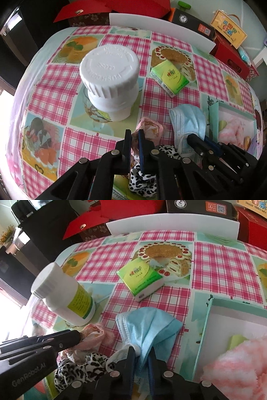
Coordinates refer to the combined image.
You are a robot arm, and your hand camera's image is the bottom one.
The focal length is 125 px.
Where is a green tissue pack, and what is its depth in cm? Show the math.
Location: (140, 278)
Endpoints: (126, 287), (153, 268)
Apparent span = √((153 - 126)² + (287 - 268)²) = 33 px
Real span ≈ 4.5 cm
Depth = focal length × real span / apparent span = 125 × 4.5 / 33 = 17.0 cm
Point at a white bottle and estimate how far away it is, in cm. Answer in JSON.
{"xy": [65, 294], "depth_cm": 13.1}
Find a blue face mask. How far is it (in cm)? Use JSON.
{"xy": [149, 324], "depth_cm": 12.3}
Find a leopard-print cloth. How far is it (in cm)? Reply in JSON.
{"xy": [81, 369], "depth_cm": 11.0}
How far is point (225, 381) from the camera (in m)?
0.08
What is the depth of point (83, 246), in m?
0.32
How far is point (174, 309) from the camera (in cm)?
15.3
